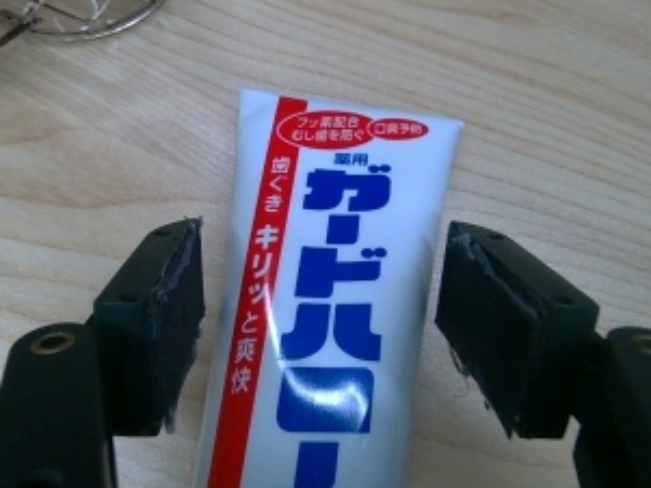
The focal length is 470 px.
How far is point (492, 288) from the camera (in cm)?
8.0
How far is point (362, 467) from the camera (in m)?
0.082
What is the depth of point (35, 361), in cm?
6.2
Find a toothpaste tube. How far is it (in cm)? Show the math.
Position in the image: (336, 294)
Edge pixels: (227, 294), (425, 317)
Size in pixels = sqrt((425 - 227)**2 + (317 - 294)**2) = 199 px
True size ~ 4.2 cm
Distance = focal length * true size / size in pixels = 470 * 4.2 / 199 = 9.9 cm
